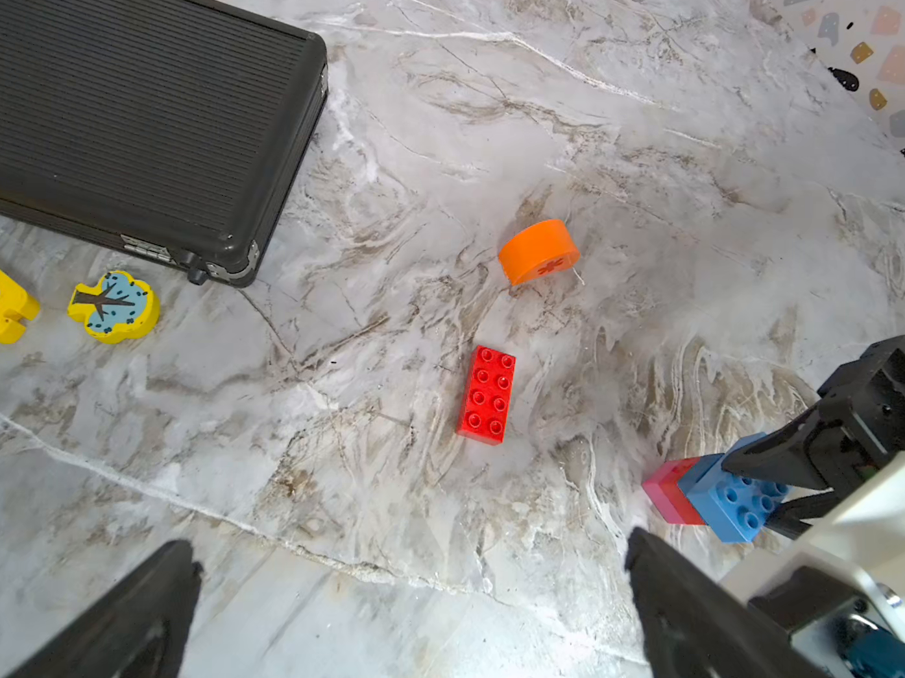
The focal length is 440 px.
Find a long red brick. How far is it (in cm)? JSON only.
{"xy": [486, 396], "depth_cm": 32.5}
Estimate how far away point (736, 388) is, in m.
0.38
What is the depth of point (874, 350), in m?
0.20
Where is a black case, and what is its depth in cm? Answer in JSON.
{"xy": [66, 83], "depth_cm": 31.7}
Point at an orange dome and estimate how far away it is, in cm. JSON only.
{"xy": [538, 251], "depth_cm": 36.2}
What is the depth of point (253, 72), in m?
0.34
